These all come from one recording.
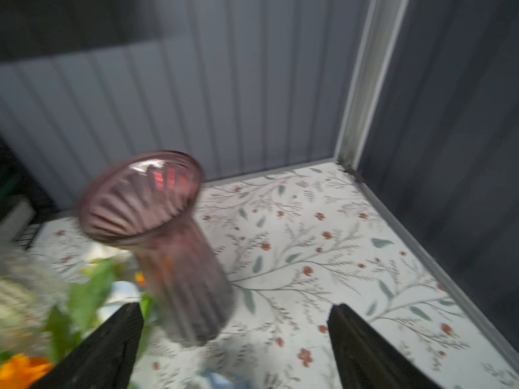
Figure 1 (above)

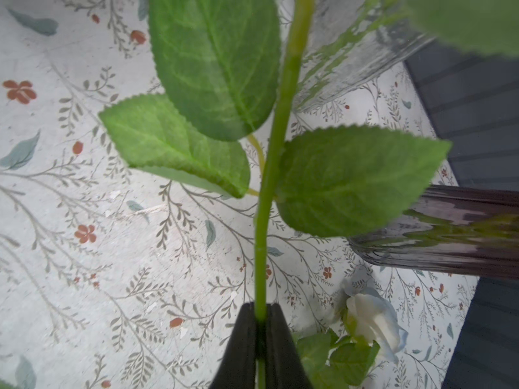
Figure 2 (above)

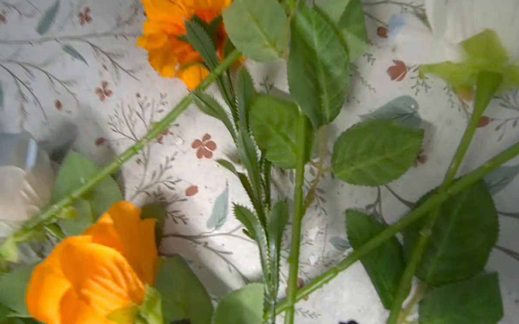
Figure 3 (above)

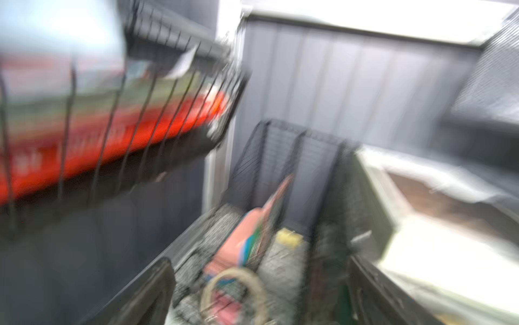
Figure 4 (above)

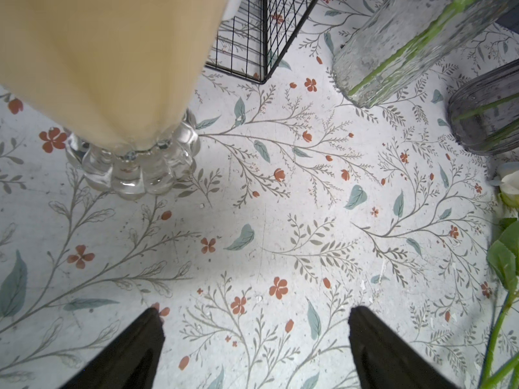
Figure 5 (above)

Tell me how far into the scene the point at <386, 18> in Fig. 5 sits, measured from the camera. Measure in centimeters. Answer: 19.7cm
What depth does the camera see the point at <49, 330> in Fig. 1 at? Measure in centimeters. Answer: 22.4cm
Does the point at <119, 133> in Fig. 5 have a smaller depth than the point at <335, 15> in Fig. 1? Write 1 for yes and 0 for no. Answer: 1
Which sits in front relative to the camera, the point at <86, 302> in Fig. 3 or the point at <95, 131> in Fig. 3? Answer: the point at <86, 302> in Fig. 3
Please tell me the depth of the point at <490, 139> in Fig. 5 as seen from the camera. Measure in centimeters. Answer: 29.5cm
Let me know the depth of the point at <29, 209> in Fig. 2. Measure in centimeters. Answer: 16.0cm
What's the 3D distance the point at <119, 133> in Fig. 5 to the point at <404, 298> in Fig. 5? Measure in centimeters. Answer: 27.5cm
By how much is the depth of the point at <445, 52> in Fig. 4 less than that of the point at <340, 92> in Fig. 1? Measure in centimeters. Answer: 14.3cm
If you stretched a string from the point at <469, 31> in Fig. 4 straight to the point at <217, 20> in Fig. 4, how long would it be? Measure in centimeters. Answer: 43.6cm
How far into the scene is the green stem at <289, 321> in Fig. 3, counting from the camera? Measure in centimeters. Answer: 16.2cm
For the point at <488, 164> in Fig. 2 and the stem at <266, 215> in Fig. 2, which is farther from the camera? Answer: the point at <488, 164> in Fig. 2
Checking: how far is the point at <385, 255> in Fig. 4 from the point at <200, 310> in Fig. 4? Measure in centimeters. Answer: 26.5cm
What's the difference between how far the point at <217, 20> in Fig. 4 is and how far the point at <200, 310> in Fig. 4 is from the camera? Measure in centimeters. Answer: 11.6cm
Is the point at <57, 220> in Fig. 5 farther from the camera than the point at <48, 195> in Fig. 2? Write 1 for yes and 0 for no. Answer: 0
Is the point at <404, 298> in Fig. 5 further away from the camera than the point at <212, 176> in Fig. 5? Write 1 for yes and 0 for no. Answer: 1
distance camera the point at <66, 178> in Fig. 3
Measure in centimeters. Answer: 19.7cm
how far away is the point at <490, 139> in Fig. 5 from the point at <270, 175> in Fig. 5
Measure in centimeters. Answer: 31.3cm
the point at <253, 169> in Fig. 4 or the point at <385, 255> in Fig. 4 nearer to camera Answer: the point at <385, 255> in Fig. 4
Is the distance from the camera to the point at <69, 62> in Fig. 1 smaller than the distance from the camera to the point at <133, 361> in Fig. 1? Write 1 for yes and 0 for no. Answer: 0
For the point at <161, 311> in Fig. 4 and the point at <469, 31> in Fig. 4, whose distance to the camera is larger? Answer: the point at <469, 31> in Fig. 4
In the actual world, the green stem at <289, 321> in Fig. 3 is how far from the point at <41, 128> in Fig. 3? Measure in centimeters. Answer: 23.3cm
